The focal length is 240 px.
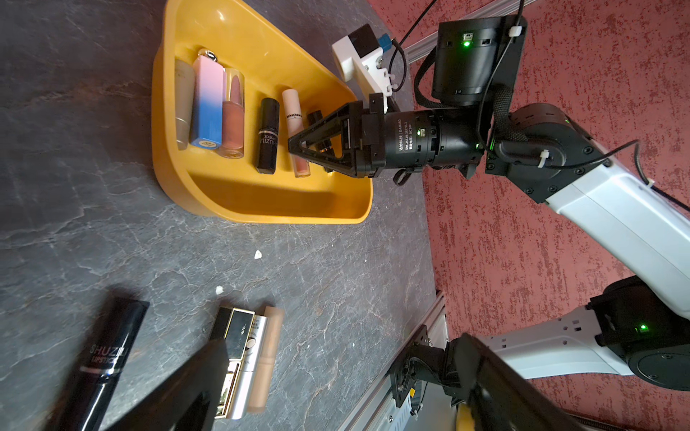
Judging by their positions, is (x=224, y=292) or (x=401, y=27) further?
(x=401, y=27)

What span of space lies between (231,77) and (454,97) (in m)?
0.207

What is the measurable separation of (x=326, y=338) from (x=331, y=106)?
295 mm

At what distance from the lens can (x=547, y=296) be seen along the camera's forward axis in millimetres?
643

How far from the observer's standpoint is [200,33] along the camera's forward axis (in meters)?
0.203

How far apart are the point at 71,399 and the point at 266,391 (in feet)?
0.439

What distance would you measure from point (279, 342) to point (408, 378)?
335mm

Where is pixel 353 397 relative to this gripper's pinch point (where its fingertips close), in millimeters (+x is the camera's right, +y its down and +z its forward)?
(16, 206, 265)

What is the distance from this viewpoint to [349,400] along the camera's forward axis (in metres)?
0.352

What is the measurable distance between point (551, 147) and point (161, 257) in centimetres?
32.3

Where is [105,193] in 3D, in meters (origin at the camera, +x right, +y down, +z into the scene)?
(-0.162, -0.013, 0.165)

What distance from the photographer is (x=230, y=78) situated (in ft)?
0.737

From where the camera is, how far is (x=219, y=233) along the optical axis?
22.6 centimetres

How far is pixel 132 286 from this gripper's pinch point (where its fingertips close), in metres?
0.168

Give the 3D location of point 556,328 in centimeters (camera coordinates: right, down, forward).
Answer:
(29.4, 14.8, 33.2)

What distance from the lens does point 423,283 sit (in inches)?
25.97

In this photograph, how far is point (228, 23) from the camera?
0.201 metres

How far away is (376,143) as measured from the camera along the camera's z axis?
0.739 ft

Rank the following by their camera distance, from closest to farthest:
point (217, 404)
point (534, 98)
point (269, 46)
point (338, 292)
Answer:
point (217, 404)
point (269, 46)
point (338, 292)
point (534, 98)

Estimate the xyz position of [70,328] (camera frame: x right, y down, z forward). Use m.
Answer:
(-0.166, 0.065, 0.147)

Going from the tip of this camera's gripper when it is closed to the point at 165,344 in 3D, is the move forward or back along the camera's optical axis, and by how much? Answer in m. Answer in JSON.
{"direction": "forward", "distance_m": 0.088}

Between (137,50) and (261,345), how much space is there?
0.827ft

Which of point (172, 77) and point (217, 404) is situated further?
point (172, 77)

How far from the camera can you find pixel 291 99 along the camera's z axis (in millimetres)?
279

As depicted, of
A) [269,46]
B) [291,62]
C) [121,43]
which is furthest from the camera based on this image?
[291,62]

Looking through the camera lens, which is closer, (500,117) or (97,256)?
(97,256)

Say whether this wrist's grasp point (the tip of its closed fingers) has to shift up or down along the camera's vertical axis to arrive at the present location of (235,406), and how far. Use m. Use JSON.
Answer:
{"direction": "down", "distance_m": 0.098}
